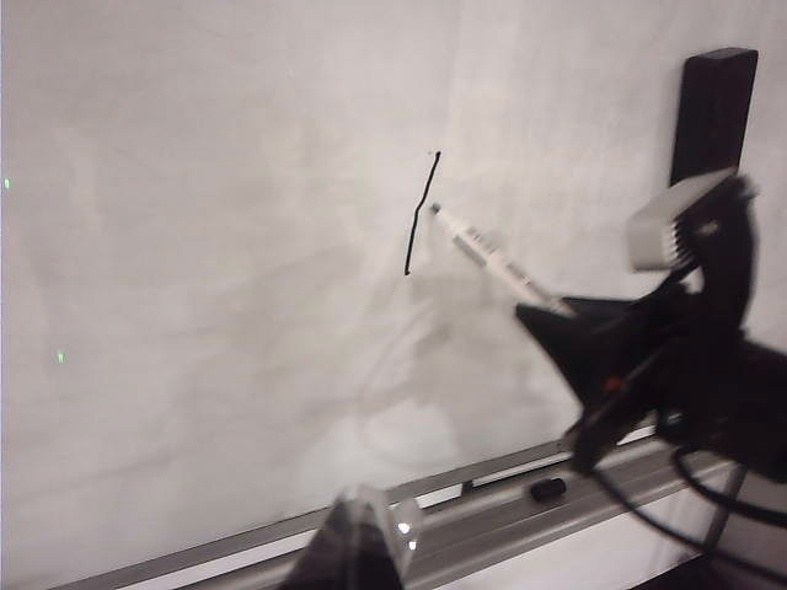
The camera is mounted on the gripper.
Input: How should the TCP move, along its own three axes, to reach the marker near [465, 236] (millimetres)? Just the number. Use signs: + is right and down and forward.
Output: (54, -34, 218)
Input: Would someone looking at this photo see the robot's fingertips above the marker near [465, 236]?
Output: no
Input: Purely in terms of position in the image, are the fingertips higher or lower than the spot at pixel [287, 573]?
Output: higher
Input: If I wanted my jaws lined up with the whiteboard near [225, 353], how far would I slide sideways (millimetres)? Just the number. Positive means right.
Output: -102
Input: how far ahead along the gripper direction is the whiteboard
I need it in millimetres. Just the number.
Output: 143
